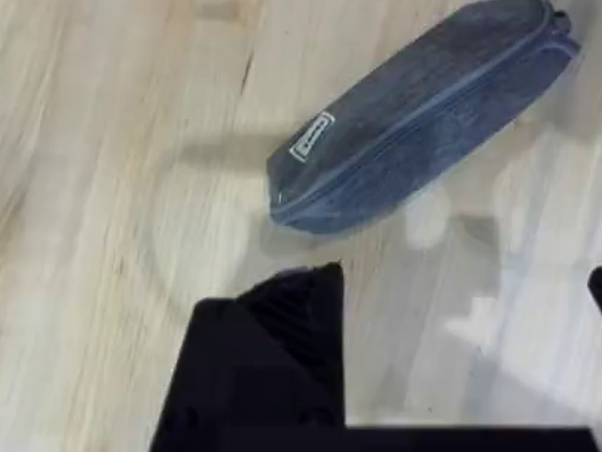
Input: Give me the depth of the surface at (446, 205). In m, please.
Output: 0.416 meters
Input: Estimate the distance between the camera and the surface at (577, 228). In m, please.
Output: 0.413 meters
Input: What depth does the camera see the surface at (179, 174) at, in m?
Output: 0.420 meters
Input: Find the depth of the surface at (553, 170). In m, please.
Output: 0.413 meters
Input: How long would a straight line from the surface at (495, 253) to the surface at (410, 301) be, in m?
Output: 0.077 meters
